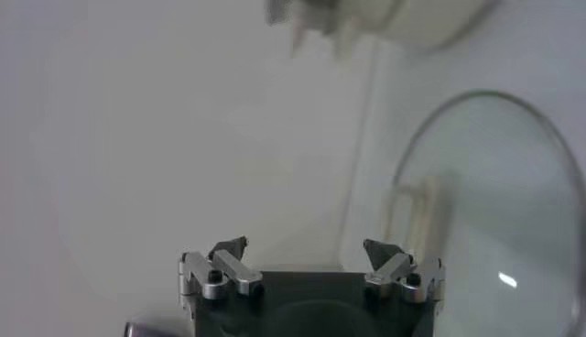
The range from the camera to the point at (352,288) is 15.7 cm.
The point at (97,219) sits 67.5 cm from the camera.
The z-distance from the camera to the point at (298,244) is 69.2 cm.
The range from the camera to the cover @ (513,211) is 23.8 cm.
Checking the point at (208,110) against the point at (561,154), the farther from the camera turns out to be the point at (208,110).
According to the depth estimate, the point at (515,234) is 23.3 cm from the camera.
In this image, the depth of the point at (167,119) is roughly 65.3 cm.
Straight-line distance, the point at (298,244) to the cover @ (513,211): 50.2 cm.
